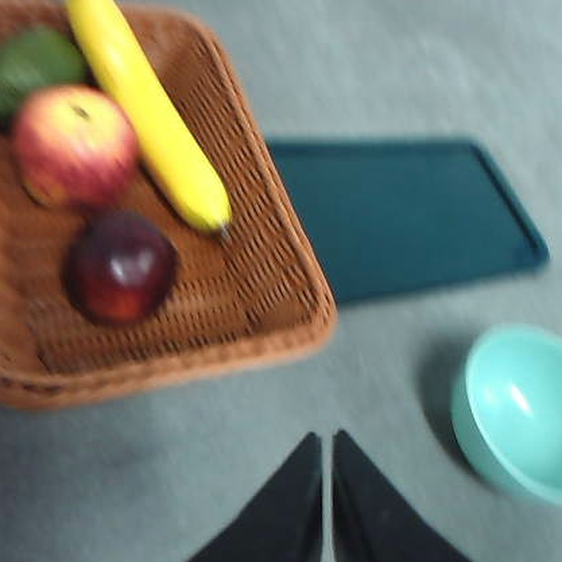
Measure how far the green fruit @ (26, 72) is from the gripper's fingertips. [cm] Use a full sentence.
The green fruit @ (26, 72) is located 36.1 centimetres from the end effector's fingertips.
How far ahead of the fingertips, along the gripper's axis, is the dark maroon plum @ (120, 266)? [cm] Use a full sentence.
The approach-axis offset between the TCP and the dark maroon plum @ (120, 266) is 20.8 centimetres.
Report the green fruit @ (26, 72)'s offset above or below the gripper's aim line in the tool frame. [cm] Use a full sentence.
The TCP, moving up or down in the gripper's own frame to center on the green fruit @ (26, 72), needs to go 7.2 centimetres up.
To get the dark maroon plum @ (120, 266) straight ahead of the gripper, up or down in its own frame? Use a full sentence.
In the end effector's frame, the vertical direction toward the dark maroon plum @ (120, 266) is down.
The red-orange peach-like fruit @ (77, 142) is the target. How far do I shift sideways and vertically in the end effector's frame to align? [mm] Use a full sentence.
The sideways and vertical offset from the gripper's axis to the red-orange peach-like fruit @ (77, 142) is 143 millimetres to the left and 34 millimetres up.
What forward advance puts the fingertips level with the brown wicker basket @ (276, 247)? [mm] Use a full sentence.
The along-axis distance from the fingertips to the brown wicker basket @ (276, 247) works out to 279 millimetres.
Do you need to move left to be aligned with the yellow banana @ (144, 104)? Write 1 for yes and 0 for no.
1
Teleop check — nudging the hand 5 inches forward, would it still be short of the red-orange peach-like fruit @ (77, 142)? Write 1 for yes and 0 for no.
1
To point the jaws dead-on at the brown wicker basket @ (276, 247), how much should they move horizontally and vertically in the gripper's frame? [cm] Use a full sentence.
To line the gripper up with the brown wicker basket @ (276, 247) in its own frame, it should move 3.4 centimetres to the left and 3.4 centimetres down.
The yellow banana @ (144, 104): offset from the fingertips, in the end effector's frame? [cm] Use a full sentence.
Using the gripper's own axes, the move from the fingertips to the yellow banana @ (144, 104) is 12.3 centimetres to the left, 5.2 centimetres up and 32.2 centimetres forward.
